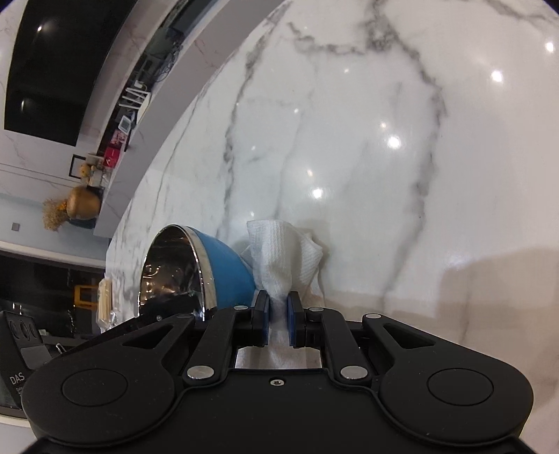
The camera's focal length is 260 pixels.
Can you tell if the spot at column 151, row 310 is closer to the camera than the crumpled white paper towel near column 283, row 255?
(A) Yes (B) No
(B) No
what depth is the spot at column 89, row 218 at
(A) 0.964 m (B) 0.235 m (C) 0.476 m (D) 1.951 m
(D) 1.951 m
Tell me how far into the scene the spot at column 403, row 317 sits, measured from the camera.
(A) 0.111 m (B) 0.071 m
(A) 0.111 m
How far does the spot at column 280, row 151 lie from the point of view of this shot?
(A) 0.121 m (B) 0.195 m
(B) 0.195 m
Estimate depth: the spot at column 391, row 269.
(A) 0.121 m (B) 0.208 m (C) 0.360 m
(A) 0.121 m
What distance separates the spot at column 397, row 33 from the camera?
(A) 0.069 m (B) 0.129 m (C) 0.037 m
(B) 0.129 m
Estimate how far from the lens the spot at column 314, row 82 is.
(A) 0.083 m (B) 0.180 m (C) 0.039 m
(B) 0.180 m
Kindly provide the distance between the crumpled white paper towel near column 283, row 255 and the spot at column 391, row 269.
(A) 0.030 m (B) 0.056 m
(B) 0.056 m
